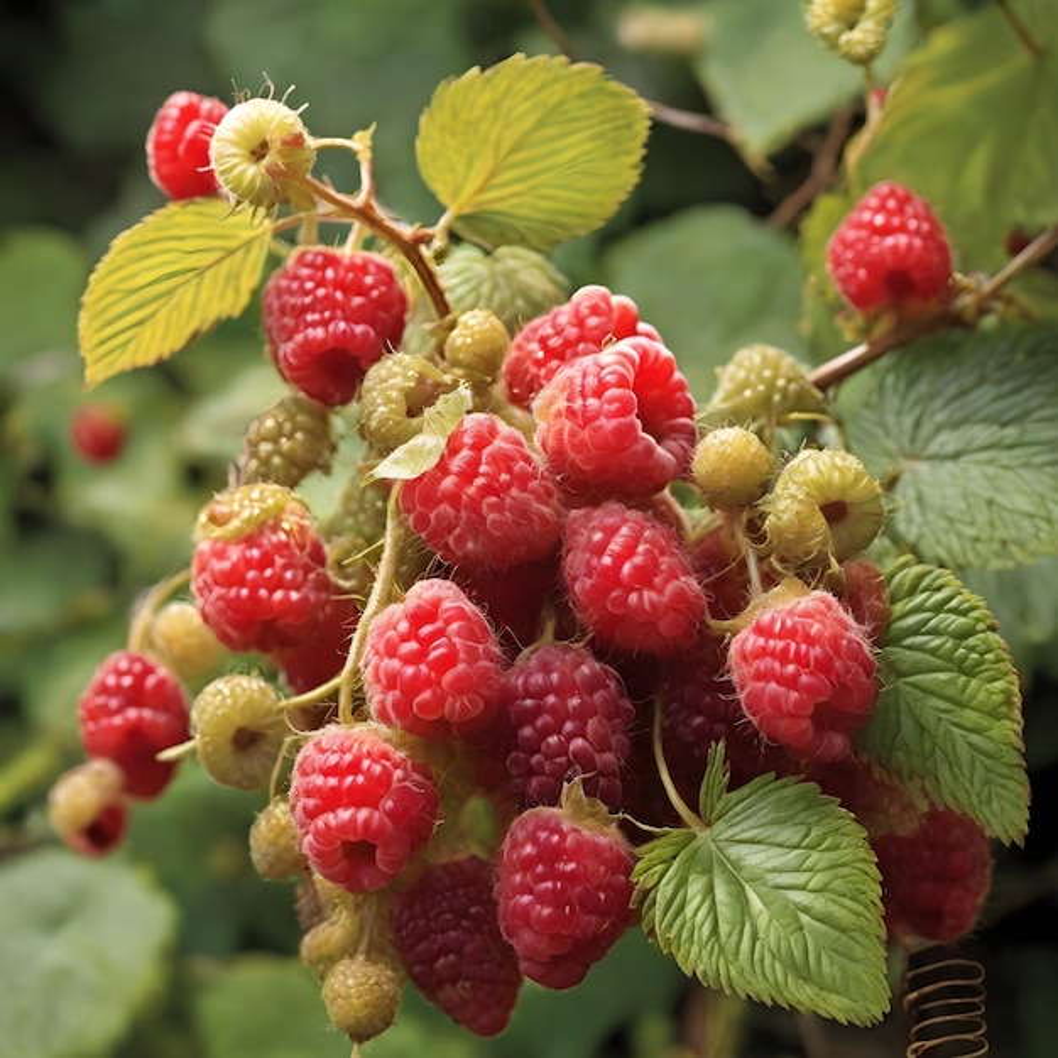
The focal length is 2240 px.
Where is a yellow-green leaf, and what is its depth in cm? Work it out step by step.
Location: (531, 149)
Edges: (419, 164), (646, 134)
Span in pixels = sqrt((646 - 419)**2 + (164 - 134)**2) = 229 px
True span ~ 3.5 cm
Depth = focal length * true span / span in pixels = 2240 * 3.5 / 229 = 34.2 cm
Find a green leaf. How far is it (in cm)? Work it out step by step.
Location: (948, 703)
Edges: (908, 561), (992, 835)
Span in pixels = sqrt((992 - 908)**2 + (835 - 561)**2) = 287 px
True span ~ 3.9 cm
Depth = focal length * true span / span in pixels = 2240 * 3.9 / 287 = 30.4 cm
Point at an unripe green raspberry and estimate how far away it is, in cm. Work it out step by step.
Location: (502, 283)
Edges: (438, 272), (568, 293)
Span in pixels = sqrt((568 - 438)**2 + (293 - 272)**2) = 132 px
True span ~ 2.1 cm
Depth = focal length * true span / span in pixels = 2240 * 2.1 / 132 = 35.6 cm
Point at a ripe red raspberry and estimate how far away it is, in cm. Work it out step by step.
Location: (458, 943)
Edges: (431, 864), (489, 1035)
Span in pixels = sqrt((489 - 431)**2 + (1035 - 864)**2) = 181 px
True span ~ 2.5 cm
Depth = focal length * true span / span in pixels = 2240 * 2.5 / 181 = 30.9 cm
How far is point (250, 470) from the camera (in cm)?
33.3
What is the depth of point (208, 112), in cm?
33.7
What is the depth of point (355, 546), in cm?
32.6
